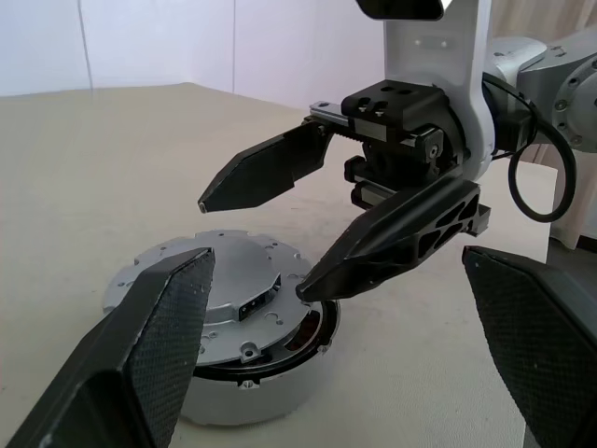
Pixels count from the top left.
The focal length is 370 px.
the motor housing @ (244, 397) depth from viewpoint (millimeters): 138
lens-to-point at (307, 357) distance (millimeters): 144
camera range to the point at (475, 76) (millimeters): 147
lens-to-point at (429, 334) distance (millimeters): 207
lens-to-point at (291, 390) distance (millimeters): 148
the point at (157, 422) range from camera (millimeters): 65
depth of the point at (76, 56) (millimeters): 645
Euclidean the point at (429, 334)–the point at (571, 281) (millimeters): 149
